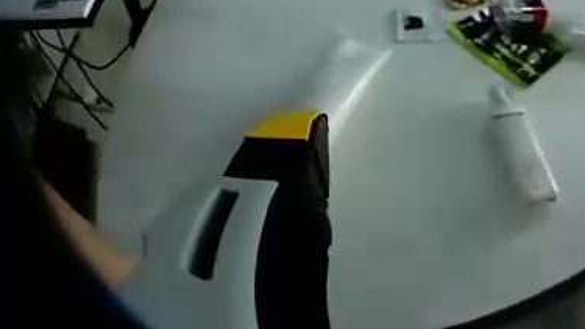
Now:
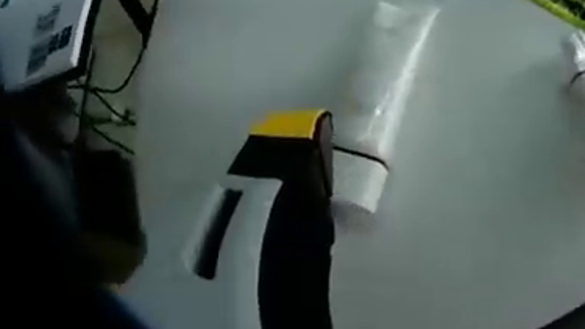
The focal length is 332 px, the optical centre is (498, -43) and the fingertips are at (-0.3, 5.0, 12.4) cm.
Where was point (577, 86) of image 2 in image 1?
[494, 129]
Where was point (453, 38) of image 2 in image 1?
[398, 77]
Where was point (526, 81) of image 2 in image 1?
[455, 121]
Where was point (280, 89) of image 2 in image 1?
[246, 91]
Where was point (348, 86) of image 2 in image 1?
[302, 97]
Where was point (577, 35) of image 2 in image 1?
[505, 86]
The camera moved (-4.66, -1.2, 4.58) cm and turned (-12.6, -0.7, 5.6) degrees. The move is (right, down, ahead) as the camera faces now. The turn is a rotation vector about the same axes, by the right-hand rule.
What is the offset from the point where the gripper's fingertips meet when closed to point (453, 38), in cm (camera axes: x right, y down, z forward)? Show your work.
Same point in image 1: (398, 77)
Lens distortion: too large to triangulate
Depth by eye ≈ 27.6 cm
Right of the camera ≈ -3.9 cm
Down from the camera ≈ 6.9 cm
Offset = (right, down, depth) - fingertips = (-3.9, 6.9, 27.6) - (-0.3, 5.0, 12.4) = (-3.6, 1.9, 15.2) cm
Between the fingers? no
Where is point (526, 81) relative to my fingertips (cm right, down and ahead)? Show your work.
Same point in image 1: (455, 121)
Lens distortion: too large to triangulate
Depth by eye ≈ 24.8 cm
Right of the camera ≈ 2.2 cm
Down from the camera ≈ 9.8 cm
Offset = (right, down, depth) - fingertips = (2.2, 9.8, 24.8) - (-0.3, 5.0, 12.4) = (2.5, 4.8, 12.4) cm
Between the fingers? no
